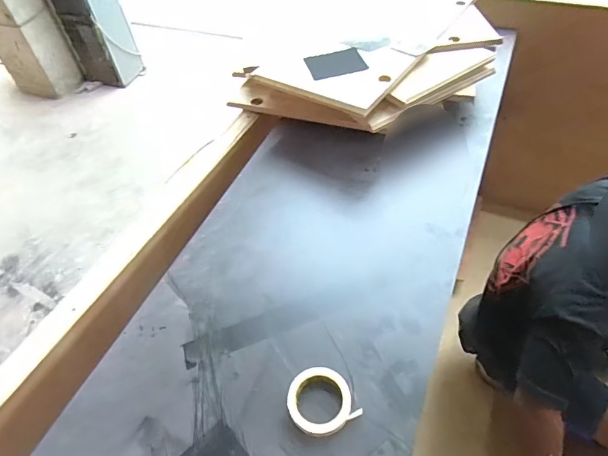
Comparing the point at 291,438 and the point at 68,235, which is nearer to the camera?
the point at 291,438

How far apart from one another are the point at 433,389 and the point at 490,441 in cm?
20.0

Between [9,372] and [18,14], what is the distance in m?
2.128

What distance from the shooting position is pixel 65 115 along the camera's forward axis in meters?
2.404

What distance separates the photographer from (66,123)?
7.790 ft

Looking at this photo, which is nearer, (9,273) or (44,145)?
(9,273)

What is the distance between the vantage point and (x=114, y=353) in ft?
2.413

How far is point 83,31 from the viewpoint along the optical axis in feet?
7.579

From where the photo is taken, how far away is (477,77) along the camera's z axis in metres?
1.048

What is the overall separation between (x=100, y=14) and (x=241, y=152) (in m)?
1.807

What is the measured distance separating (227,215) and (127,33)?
2.044 meters

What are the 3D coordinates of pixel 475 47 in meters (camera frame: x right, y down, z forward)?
(0.432, -0.454, 1.053)

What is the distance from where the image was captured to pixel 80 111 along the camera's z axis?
7.900 ft

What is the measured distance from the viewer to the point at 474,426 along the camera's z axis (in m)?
1.221

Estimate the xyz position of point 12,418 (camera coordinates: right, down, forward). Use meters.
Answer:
(-0.504, 0.329, 0.725)

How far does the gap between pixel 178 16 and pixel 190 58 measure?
0.245 meters

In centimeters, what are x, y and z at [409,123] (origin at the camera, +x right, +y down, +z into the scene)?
(26.0, -25.9, 103.5)

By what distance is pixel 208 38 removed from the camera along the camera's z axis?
260.9 centimetres

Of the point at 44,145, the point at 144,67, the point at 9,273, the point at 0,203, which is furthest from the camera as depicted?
the point at 144,67

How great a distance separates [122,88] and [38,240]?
110.6 cm

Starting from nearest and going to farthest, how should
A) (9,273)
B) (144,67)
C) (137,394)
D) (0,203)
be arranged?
(137,394), (9,273), (0,203), (144,67)

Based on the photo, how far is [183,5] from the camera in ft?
8.297
